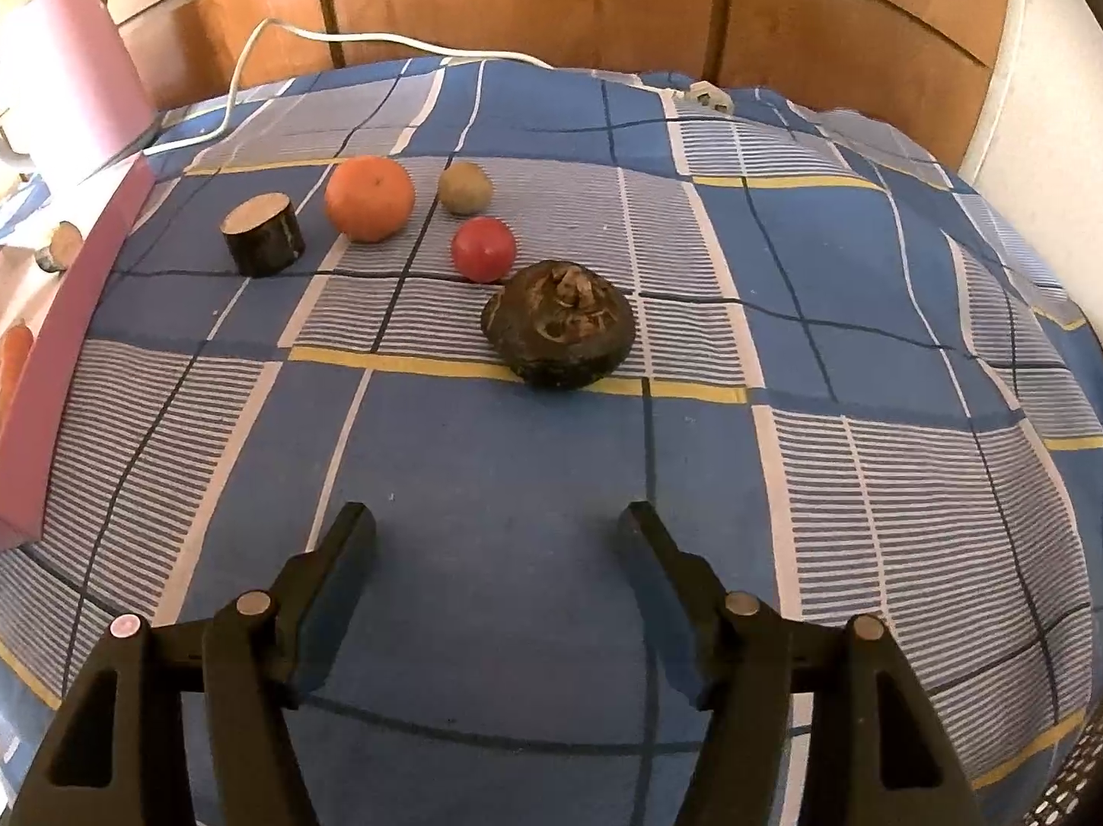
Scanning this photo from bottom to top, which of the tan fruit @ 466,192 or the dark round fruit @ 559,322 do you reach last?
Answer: the tan fruit
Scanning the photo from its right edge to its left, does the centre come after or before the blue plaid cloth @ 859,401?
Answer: after
